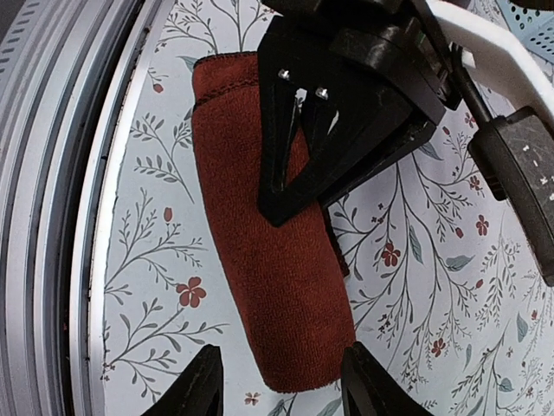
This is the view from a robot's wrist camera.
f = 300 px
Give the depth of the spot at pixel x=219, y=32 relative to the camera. 0.19 m
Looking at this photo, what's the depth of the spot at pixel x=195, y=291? 0.17 m
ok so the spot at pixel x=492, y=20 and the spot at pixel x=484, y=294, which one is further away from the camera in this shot the spot at pixel x=492, y=20
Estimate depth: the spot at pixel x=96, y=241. 0.18 m
